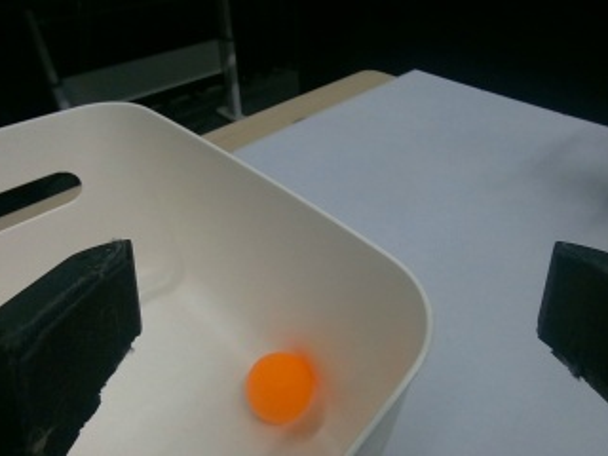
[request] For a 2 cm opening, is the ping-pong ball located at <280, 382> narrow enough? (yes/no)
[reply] no
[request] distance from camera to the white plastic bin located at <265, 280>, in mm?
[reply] 248 mm
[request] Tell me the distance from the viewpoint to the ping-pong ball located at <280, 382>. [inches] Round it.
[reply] 10 in
